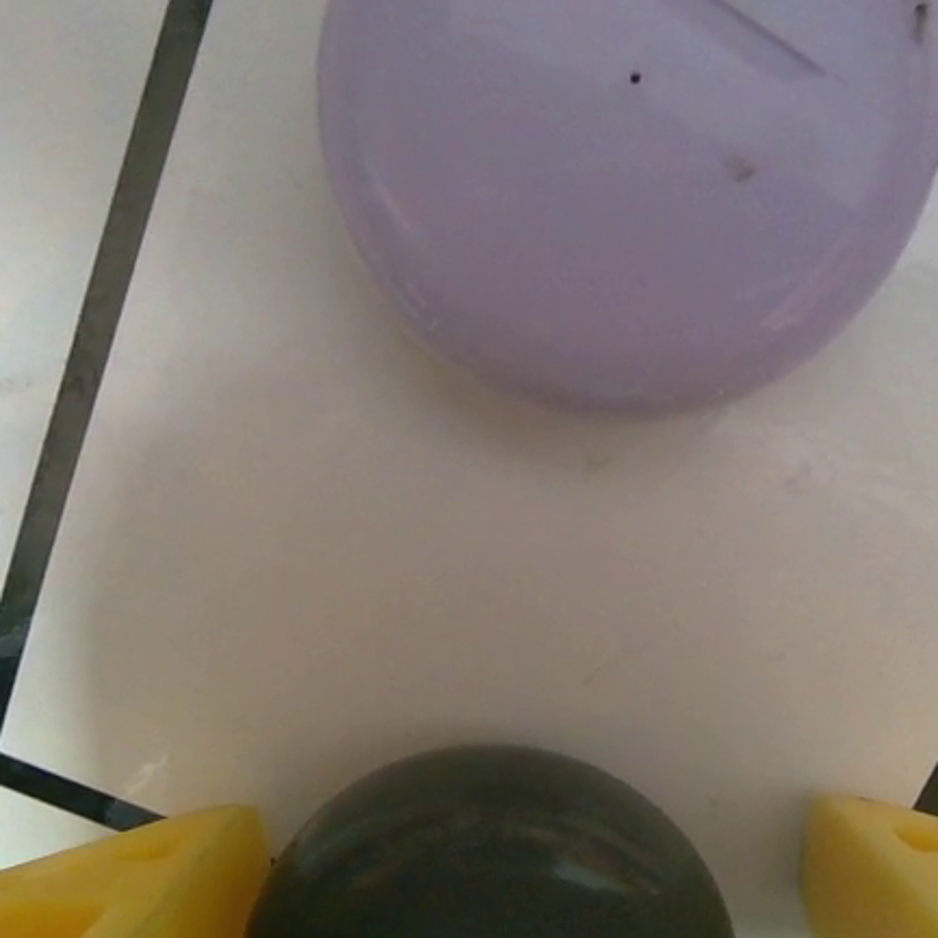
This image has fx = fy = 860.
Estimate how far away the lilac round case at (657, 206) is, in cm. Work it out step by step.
Actual span: about 4.5 cm
Edges: (341, 206), (921, 206)
Span in pixels = 921 - 341 = 580 px
Distance from the camera = focal length * actual span / span in pixels = 860 * 4.5 / 580 = 6.7 cm
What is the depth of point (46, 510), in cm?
8.9
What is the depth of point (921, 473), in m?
0.084
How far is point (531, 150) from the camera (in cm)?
6.3
